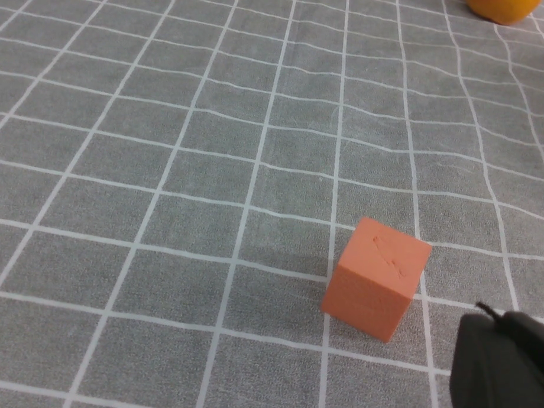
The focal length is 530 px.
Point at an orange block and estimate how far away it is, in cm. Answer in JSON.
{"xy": [377, 278], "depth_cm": 21.6}
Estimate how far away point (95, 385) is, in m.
0.202
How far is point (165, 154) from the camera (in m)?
0.303
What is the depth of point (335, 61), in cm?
41.6
